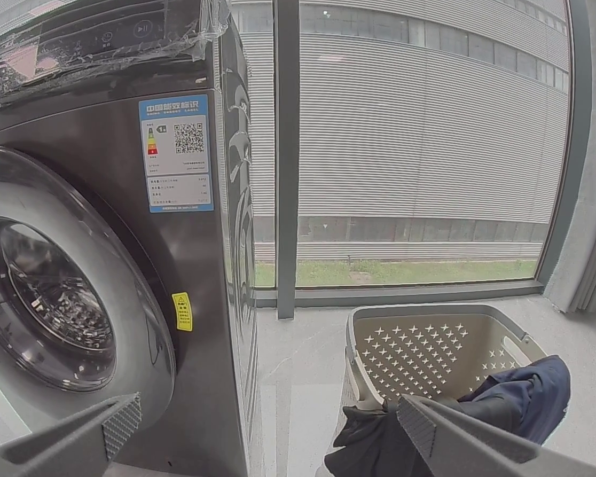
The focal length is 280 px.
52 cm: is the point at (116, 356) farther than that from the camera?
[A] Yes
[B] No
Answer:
[B]
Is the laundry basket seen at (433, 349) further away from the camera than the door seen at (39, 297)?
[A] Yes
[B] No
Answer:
[A]
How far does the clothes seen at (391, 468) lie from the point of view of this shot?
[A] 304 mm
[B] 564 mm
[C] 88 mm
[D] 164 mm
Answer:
[A]
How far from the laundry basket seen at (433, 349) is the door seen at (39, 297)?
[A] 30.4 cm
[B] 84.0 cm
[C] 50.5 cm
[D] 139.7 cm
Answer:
[B]
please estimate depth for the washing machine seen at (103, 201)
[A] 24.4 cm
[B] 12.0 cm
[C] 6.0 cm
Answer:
[A]
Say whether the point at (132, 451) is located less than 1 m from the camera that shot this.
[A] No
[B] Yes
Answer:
[B]
